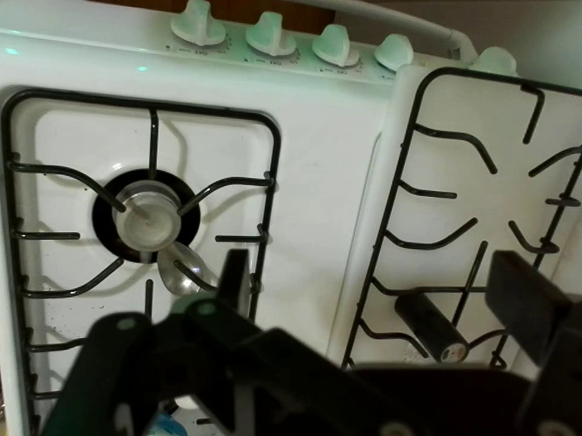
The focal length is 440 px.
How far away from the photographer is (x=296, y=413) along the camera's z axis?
0.260 ft

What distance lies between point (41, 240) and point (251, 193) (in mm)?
202

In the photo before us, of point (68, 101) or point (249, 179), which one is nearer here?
point (68, 101)

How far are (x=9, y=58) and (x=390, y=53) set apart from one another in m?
0.346

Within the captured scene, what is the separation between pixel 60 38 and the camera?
0.350 metres

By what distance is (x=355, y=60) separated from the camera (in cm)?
45.3

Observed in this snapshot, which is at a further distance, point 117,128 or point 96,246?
point 96,246

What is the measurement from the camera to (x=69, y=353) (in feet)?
1.542

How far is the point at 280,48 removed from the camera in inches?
16.80

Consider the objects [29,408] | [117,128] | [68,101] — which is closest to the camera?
[68,101]

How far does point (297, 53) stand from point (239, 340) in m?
0.390

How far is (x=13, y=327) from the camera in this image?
415 mm

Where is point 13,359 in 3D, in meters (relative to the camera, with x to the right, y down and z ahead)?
(-0.271, 0.138, 0.429)

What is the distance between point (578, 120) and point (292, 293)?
1.134 feet

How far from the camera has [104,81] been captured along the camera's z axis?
14.01 inches

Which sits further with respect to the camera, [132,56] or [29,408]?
[29,408]

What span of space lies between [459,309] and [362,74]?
0.296 meters

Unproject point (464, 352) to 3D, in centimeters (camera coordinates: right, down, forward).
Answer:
(18.1, 14.1, 46.9)

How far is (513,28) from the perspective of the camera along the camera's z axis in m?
0.536

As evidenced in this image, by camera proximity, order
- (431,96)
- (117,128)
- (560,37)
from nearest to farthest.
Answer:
(117,128) < (431,96) < (560,37)

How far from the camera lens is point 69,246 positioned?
1.380ft

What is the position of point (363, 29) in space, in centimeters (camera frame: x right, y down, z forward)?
(8.7, -22.8, 54.0)

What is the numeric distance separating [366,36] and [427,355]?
0.398m
